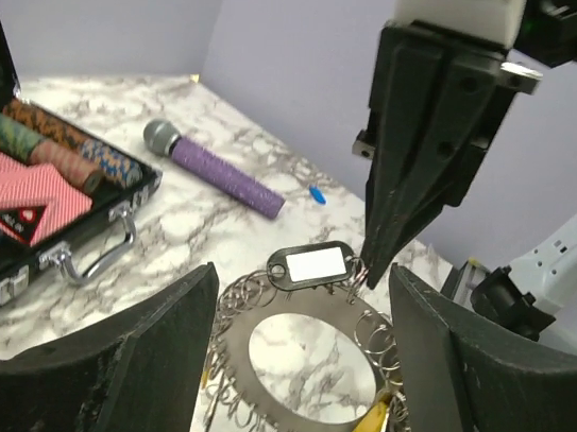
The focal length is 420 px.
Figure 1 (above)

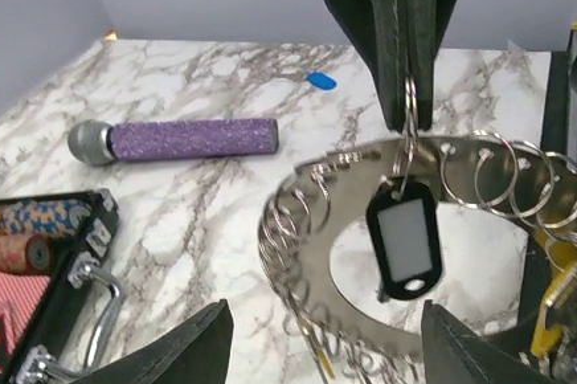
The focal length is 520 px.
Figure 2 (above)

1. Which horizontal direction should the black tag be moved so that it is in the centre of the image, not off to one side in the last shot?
left
